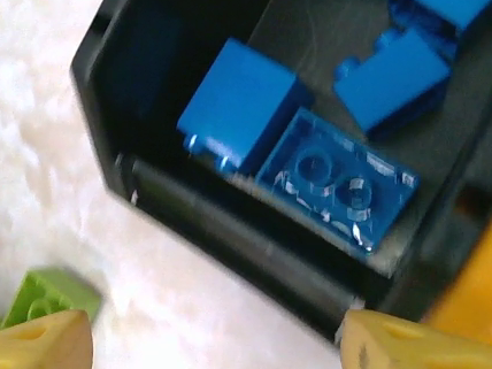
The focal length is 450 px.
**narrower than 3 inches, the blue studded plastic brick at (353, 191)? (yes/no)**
Yes.

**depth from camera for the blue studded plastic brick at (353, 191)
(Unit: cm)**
15.4

